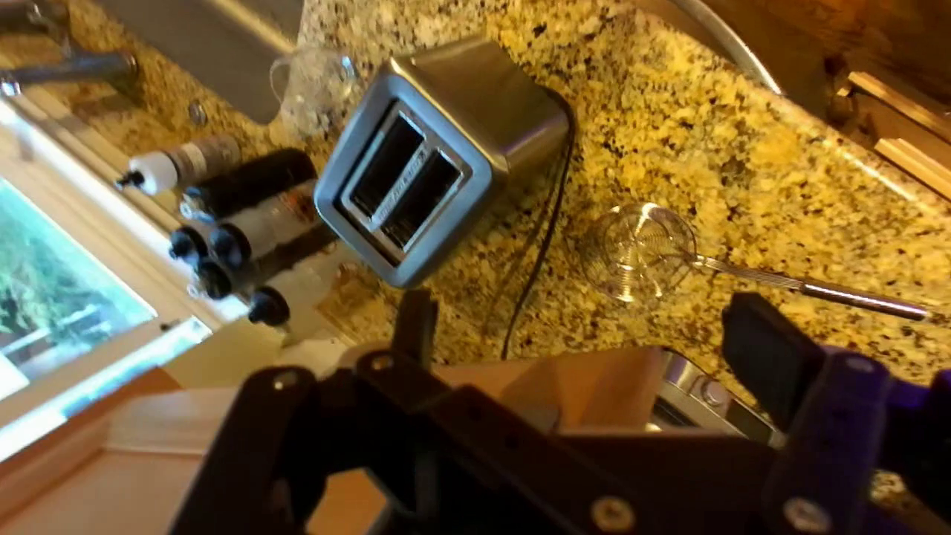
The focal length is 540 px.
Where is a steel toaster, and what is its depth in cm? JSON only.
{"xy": [453, 127], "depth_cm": 55.6}
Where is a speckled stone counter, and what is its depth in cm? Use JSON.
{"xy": [669, 127], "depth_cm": 64.4}
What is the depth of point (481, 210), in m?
0.59
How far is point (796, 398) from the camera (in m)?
0.13
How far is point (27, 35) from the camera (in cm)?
113.3
